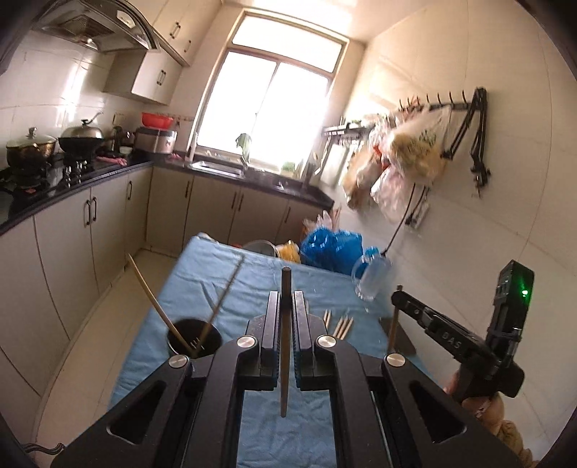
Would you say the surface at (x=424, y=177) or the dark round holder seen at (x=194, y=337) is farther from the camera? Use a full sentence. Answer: When the surface at (x=424, y=177) and the dark round holder seen at (x=194, y=337) are compared by camera distance, the farther is the surface at (x=424, y=177).
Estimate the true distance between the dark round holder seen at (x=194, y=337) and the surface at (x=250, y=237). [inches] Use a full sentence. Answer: Measured point to point, the dark round holder seen at (x=194, y=337) and the surface at (x=250, y=237) are 57.8in apart.
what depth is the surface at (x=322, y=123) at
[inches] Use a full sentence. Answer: The distance between the lens and the surface at (x=322, y=123) is 75.9in.
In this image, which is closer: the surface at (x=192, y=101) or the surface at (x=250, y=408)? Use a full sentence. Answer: When the surface at (x=192, y=101) and the surface at (x=250, y=408) are compared by distance to the camera, the closer is the surface at (x=250, y=408).
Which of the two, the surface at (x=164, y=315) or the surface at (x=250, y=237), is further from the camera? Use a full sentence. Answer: Measured from the camera, the farther of the surface at (x=164, y=315) and the surface at (x=250, y=237) is the surface at (x=250, y=237).
